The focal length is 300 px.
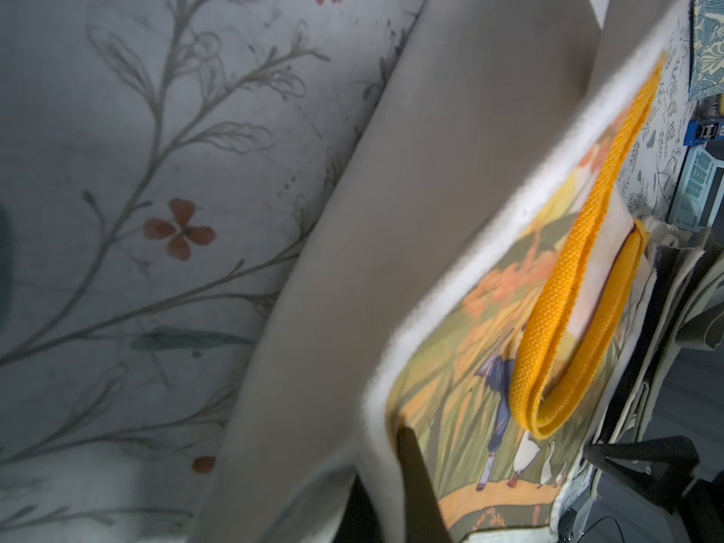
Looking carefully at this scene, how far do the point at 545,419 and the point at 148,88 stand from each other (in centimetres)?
25.2

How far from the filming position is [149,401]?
3.42 inches

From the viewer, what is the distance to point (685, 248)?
326 mm

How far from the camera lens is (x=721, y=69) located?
13.07 inches

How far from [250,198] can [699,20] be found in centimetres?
49.6

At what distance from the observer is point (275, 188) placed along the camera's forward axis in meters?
0.093

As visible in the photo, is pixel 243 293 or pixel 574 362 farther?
pixel 574 362

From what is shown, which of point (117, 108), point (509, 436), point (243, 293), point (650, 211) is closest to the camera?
point (117, 108)

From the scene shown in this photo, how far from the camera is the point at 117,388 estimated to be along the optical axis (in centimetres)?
8.2

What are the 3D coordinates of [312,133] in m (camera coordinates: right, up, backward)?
(-0.015, 0.040, -0.095)

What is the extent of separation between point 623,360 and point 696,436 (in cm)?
46.5

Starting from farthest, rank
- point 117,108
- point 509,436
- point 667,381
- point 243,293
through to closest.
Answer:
1. point 667,381
2. point 509,436
3. point 243,293
4. point 117,108

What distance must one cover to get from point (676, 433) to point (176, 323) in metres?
0.867

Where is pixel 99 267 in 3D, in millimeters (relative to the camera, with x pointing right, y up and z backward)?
(-59, 1, -75)

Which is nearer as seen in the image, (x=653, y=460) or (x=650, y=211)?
(x=653, y=460)

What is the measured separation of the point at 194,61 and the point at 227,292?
0.054 m

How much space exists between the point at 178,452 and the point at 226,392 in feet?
0.063

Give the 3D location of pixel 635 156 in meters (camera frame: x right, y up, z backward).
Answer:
(0.283, 0.112, -0.288)

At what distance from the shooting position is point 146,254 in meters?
0.079

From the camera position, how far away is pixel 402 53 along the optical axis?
4.13 inches

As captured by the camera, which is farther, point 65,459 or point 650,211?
point 650,211

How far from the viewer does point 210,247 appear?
87 millimetres

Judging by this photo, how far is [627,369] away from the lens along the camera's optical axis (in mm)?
330
